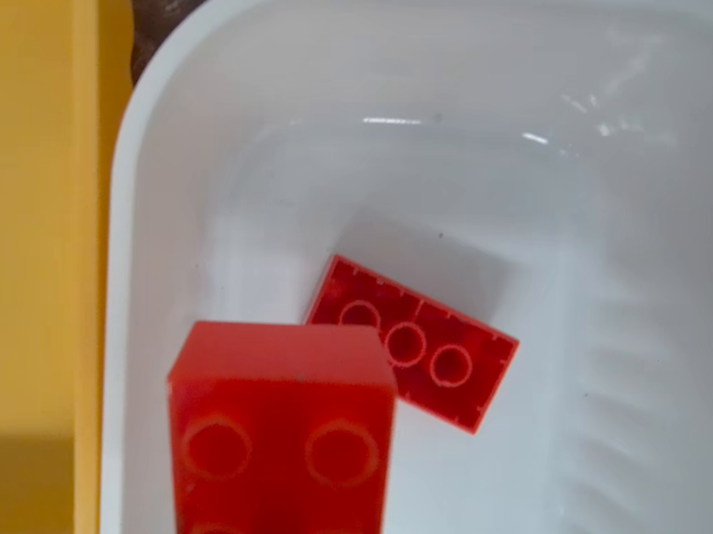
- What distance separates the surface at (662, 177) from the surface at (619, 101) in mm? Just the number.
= 26
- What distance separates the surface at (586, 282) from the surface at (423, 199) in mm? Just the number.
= 62
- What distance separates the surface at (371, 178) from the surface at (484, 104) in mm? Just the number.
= 40
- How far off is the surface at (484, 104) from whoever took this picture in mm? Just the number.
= 163
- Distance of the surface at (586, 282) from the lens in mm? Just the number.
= 182
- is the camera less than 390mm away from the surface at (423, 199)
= yes
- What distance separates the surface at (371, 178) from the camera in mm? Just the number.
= 172
